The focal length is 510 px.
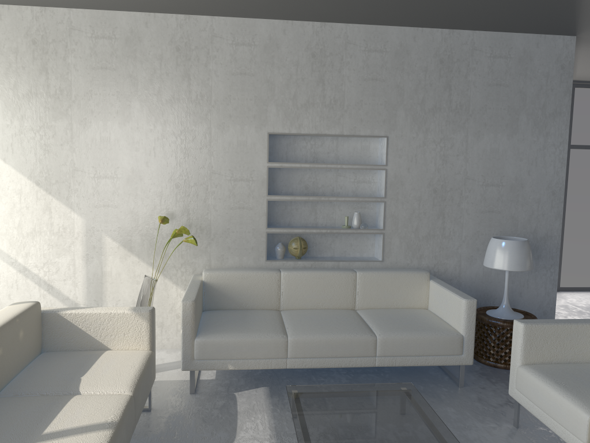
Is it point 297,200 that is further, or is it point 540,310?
point 540,310

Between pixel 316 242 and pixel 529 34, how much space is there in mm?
2341

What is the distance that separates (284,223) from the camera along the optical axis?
13.7 feet

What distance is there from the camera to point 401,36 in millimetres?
3896

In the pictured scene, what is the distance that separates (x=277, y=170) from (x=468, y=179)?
1.52m

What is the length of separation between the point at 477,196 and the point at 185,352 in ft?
8.35

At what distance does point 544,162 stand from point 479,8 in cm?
141

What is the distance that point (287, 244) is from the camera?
4.18 meters

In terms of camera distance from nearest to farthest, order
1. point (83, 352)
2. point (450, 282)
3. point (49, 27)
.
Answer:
point (83, 352) → point (49, 27) → point (450, 282)

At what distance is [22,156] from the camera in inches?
145

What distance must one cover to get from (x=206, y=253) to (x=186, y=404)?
1210 mm

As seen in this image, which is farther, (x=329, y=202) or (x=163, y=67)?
(x=329, y=202)

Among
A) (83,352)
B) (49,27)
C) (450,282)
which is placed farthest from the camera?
(450,282)

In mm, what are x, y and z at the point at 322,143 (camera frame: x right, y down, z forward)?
(221, -631, 4130)

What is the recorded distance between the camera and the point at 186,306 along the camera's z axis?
10.2ft

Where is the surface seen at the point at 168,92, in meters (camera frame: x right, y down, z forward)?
(-0.93, -0.95, 3.75)

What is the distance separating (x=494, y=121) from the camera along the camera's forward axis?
4043 millimetres

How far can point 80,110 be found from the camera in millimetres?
3703

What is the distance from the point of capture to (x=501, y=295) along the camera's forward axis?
13.8 feet

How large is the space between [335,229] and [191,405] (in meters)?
1.68

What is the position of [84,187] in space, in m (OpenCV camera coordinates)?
(-1.54, -0.25, 3.76)

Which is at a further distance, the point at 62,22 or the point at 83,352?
the point at 62,22

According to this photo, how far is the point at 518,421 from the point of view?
2834 millimetres
